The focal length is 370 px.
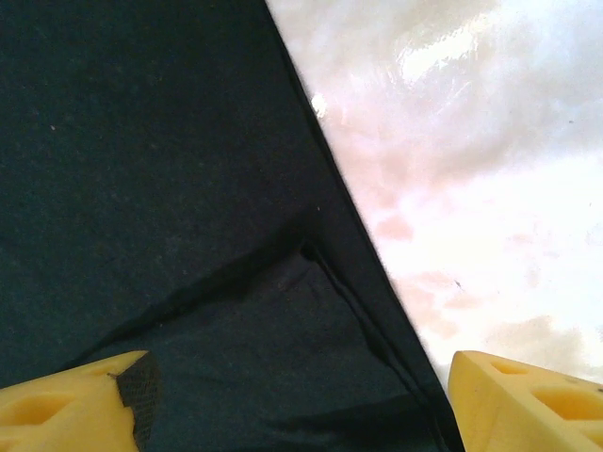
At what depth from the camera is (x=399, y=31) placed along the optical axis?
11.5 centimetres

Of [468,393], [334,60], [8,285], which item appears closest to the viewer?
[468,393]

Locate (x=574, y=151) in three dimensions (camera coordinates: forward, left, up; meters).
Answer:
(0.122, -0.091, 0.026)

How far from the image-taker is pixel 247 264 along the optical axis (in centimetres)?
15.5

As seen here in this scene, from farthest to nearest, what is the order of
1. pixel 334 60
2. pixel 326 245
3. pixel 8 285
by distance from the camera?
pixel 8 285 > pixel 326 245 > pixel 334 60

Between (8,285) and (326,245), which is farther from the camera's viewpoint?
(8,285)

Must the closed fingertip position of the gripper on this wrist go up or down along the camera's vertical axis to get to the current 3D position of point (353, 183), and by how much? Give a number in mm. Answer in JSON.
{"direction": "up", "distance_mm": 53}

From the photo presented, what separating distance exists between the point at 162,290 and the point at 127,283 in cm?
1.6

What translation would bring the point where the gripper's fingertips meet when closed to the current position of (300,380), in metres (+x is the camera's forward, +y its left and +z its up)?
(0.081, 0.001, -0.036)

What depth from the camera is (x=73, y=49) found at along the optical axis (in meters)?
0.129

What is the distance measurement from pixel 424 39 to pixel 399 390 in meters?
0.143

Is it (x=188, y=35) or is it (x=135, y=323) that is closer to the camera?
(x=188, y=35)

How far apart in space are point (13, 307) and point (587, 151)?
0.250 metres

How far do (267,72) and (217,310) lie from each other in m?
0.101

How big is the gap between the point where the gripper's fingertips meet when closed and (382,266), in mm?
67

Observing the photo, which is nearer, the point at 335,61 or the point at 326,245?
the point at 335,61

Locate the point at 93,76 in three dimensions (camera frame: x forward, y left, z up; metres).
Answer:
(0.132, 0.075, 0.055)

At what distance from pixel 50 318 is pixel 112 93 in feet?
0.383

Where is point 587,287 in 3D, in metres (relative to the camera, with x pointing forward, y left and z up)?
(0.140, -0.109, -0.022)

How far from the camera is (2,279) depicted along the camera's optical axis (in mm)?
173

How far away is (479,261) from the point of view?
14.2 cm

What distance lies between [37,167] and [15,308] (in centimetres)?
7.7

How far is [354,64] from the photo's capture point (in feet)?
0.396

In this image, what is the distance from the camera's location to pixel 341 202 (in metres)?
0.139

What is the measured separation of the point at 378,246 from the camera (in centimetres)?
14.5

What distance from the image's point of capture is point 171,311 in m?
0.170

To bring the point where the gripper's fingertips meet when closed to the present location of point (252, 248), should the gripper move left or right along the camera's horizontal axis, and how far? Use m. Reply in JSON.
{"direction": "left", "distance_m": 0.021}
